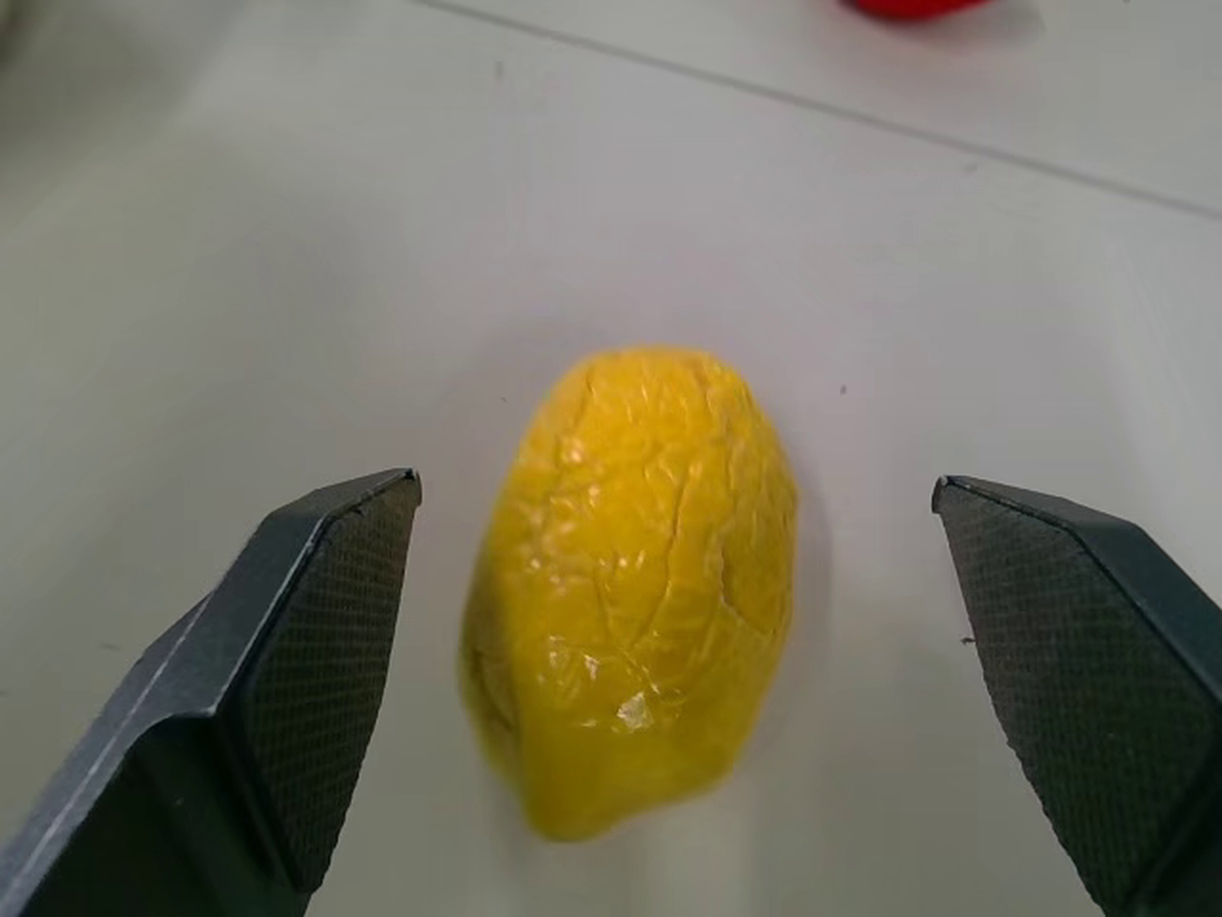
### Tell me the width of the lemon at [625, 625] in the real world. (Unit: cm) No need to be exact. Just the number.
4

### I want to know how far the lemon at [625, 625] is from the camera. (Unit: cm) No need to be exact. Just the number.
9

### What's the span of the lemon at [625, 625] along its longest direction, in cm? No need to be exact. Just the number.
7

